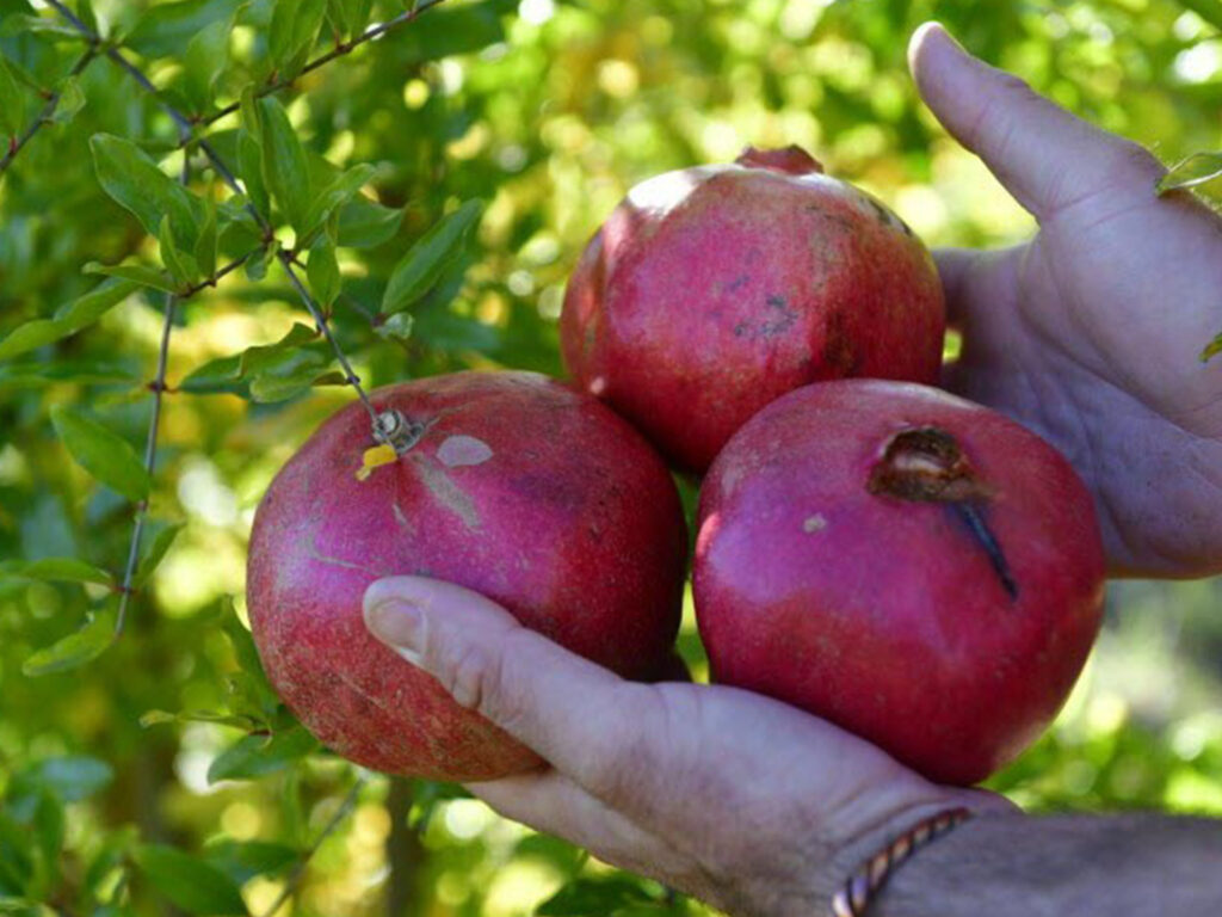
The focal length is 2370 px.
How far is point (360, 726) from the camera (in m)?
0.517
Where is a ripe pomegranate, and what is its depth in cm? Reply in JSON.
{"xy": [474, 529], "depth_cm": 50.6}
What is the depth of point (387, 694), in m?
0.510
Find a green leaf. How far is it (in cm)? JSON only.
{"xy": [285, 162], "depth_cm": 50.9}
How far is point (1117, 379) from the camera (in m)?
0.639
